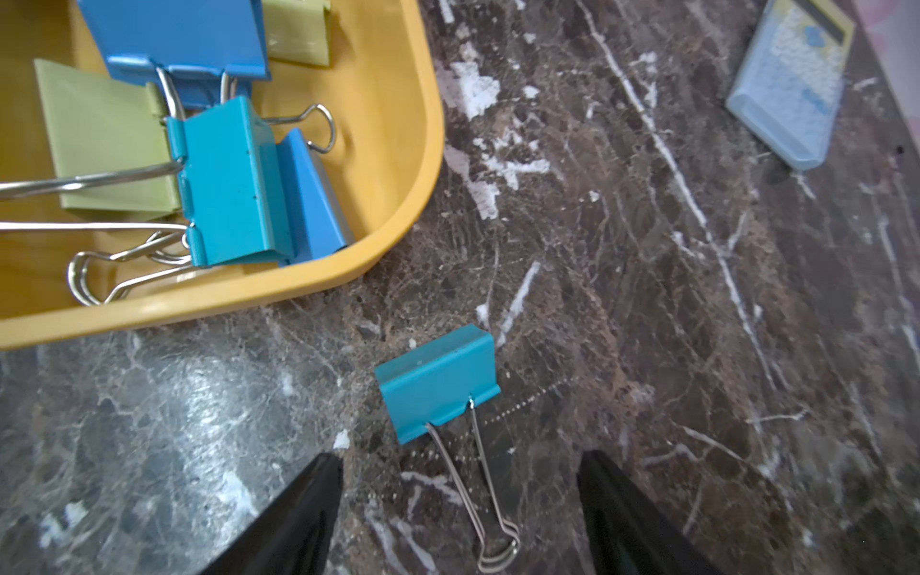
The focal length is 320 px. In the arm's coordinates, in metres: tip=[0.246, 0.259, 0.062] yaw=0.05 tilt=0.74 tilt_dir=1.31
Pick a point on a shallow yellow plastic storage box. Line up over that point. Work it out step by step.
Shallow yellow plastic storage box: pixel (378, 86)
Spot straight below the gripper: (427, 438)
Gap right in the image ~ -0.031 m
Gap up in the image ~ 0.151 m
Image right, in the arm's axes = (cos(yaw), sin(yaw)) = (cos(0.05), sin(0.05)) = (0.999, 0.050)
Image up, in the arm's axes = (-sin(yaw), cos(yaw)) = (-0.050, 0.999)
Move = gap right * image right + gap up * image up = -0.031 * (0.999, 0.050) + 0.151 * (-0.050, 0.999) = (-0.039, 0.149) m
Target = tip + move = (0.246, 0.259) + (-0.039, 0.149) = (0.207, 0.408) m
Distance to move = sqrt((-0.039)**2 + 0.149**2) = 0.154 m
Lined up already (within 0.02 m)? 0.154 >= 0.02, so no
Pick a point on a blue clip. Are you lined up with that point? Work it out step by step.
Blue clip: pixel (202, 39)
Spot straight below the gripper: (427, 438)
Gap right in the image ~ -0.094 m
Gap up in the image ~ 0.139 m
Image right, in the arm's axes = (cos(yaw), sin(yaw)) = (cos(0.05), sin(0.05)) = (0.999, 0.050)
Image up, in the arm's axes = (-sin(yaw), cos(yaw)) = (-0.050, 0.999)
Move = gap right * image right + gap up * image up = -0.094 * (0.999, 0.050) + 0.139 * (-0.050, 0.999) = (-0.101, 0.134) m
Target = tip + move = (0.246, 0.259) + (-0.101, 0.134) = (0.145, 0.393) m
Distance to move = sqrt((-0.101)**2 + 0.134**2) = 0.168 m
Lined up (within 0.02 m)? 0.168 >= 0.02, so no
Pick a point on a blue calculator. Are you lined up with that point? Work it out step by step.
Blue calculator: pixel (784, 98)
Spot straight below the gripper: (427, 438)
Gap right in the image ~ 0.254 m
Gap up in the image ~ 0.208 m
Image right, in the arm's axes = (cos(yaw), sin(yaw)) = (cos(0.05), sin(0.05)) = (0.999, 0.050)
Image up, in the arm's axes = (-sin(yaw), cos(yaw)) = (-0.050, 0.999)
Move = gap right * image right + gap up * image up = 0.254 * (0.999, 0.050) + 0.208 * (-0.050, 0.999) = (0.243, 0.220) m
Target = tip + move = (0.246, 0.259) + (0.243, 0.220) = (0.489, 0.479) m
Distance to move = sqrt(0.243**2 + 0.220**2) = 0.328 m
Lined up (within 0.02 m)? 0.328 >= 0.02, so no
